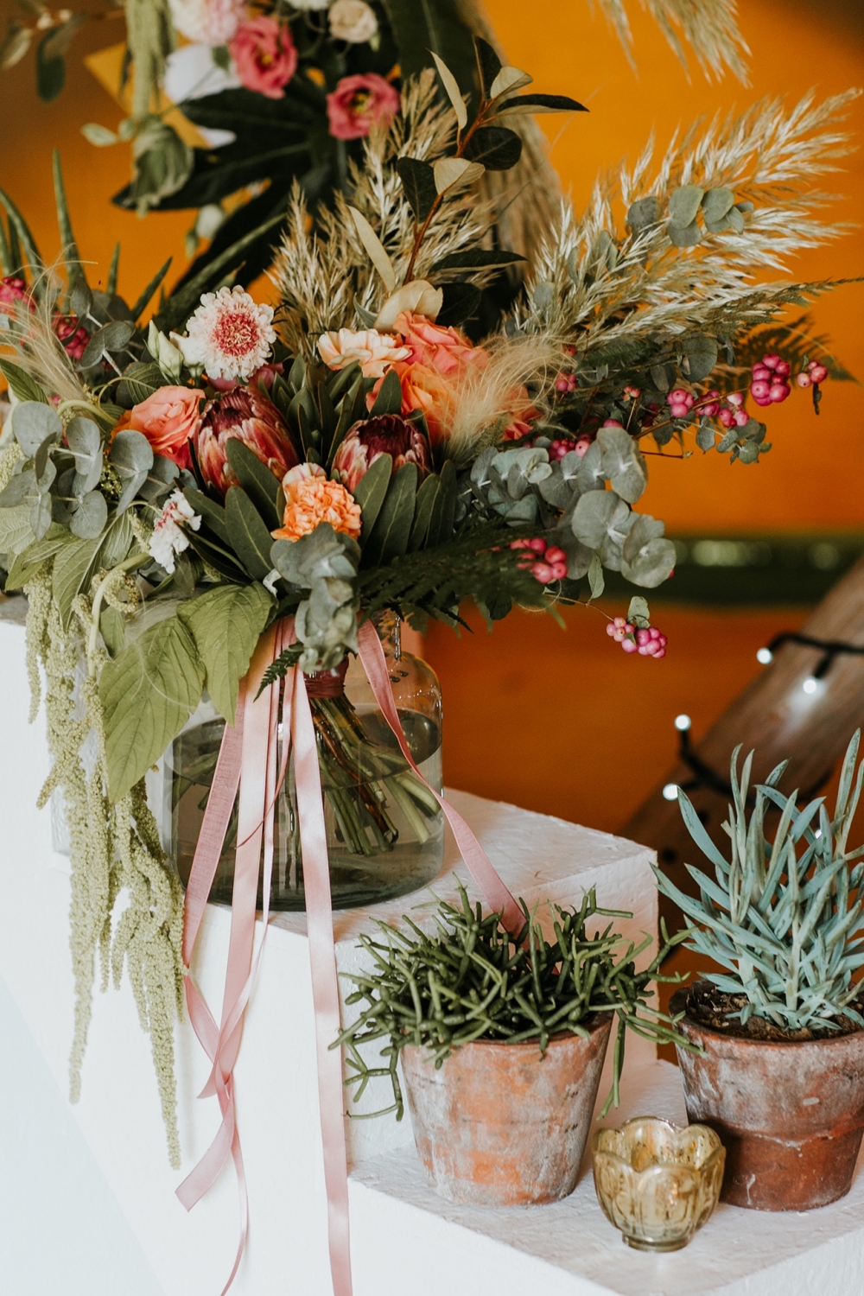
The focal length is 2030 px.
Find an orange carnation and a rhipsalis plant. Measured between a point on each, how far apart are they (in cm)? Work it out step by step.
Orange carnation: pixel (316, 505), depth: about 112.4 cm
Rhipsalis plant: pixel (500, 985), depth: about 109.2 cm
Gap in the image plane: about 27.9 cm
Depth gap = 112.4 - 109.2 = 3.2 cm
Distance = sqrt(gap in the image plane^2 + depth gap^2) = sqrt(27.9^2 + 3.2^2) = 28.1 cm
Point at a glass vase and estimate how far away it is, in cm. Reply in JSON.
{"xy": [352, 788], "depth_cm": 125.0}
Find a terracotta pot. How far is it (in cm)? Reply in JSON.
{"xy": [505, 1117], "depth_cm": 109.3}
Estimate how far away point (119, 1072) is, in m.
1.356
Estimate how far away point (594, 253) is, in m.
1.226
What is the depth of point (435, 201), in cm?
123.9
